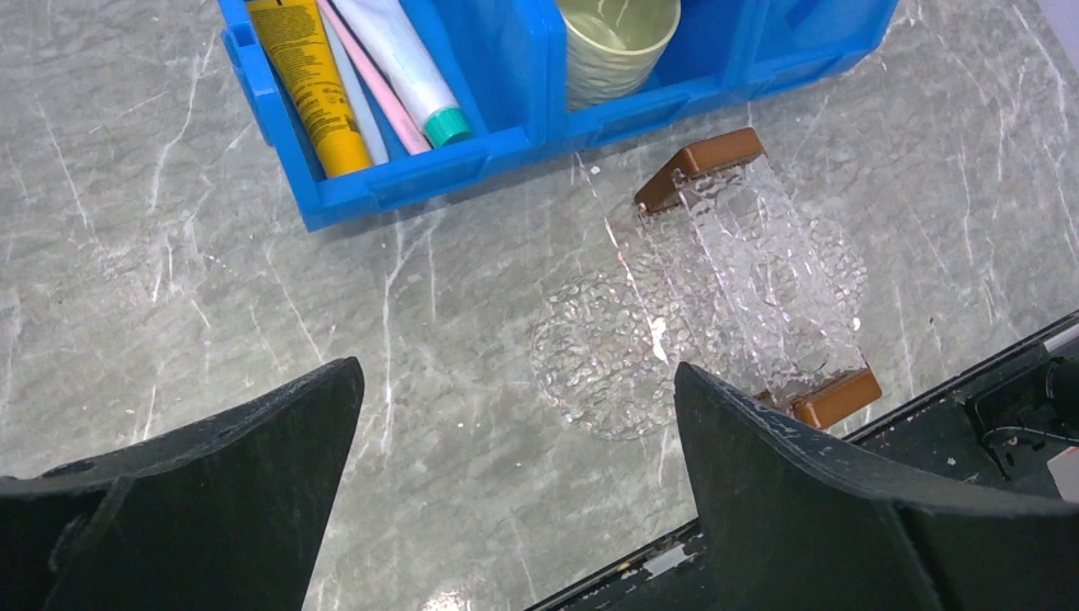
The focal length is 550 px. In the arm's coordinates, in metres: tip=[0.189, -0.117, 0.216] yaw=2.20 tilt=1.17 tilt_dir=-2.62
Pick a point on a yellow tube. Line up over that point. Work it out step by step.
Yellow tube: pixel (331, 113)
Spot straight below the gripper: (439, 422)
Error right in the image ≈ -0.081 m
Error up in the image ≈ 0.180 m
Image right, in the arm's axes = (cos(yaw), sin(yaw)) = (cos(2.20), sin(2.20)) = (-0.589, 0.808)
Image up, in the arm's axes = (-sin(yaw), cos(yaw)) = (-0.808, -0.589)
Move = error right * image right + error up * image up = -0.081 * (-0.589, 0.808) + 0.180 * (-0.808, -0.589) = (-0.098, -0.171) m
Target = tip + move = (0.189, -0.117) + (-0.098, -0.171) = (0.091, -0.288) m
Distance to move = sqrt((-0.098)^2 + (-0.171)^2) = 0.197 m
Already lined up (within 0.02 m)? 0.197 >= 0.02, so no
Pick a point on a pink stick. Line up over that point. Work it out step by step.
Pink stick: pixel (410, 134)
Spot straight below the gripper: (439, 422)
Error right in the image ≈ -0.034 m
Error up in the image ≈ 0.187 m
Image right, in the arm's axes = (cos(yaw), sin(yaw)) = (cos(2.20), sin(2.20)) = (-0.589, 0.808)
Image up, in the arm's axes = (-sin(yaw), cos(yaw)) = (-0.808, -0.589)
Move = error right * image right + error up * image up = -0.034 * (-0.589, 0.808) + 0.187 * (-0.808, -0.589) = (-0.131, -0.138) m
Target = tip + move = (0.189, -0.117) + (-0.131, -0.138) = (0.058, -0.255) m
Distance to move = sqrt((-0.131)^2 + (-0.138)^2) = 0.190 m
Already lined up (within 0.02 m)? 0.190 >= 0.02, so no
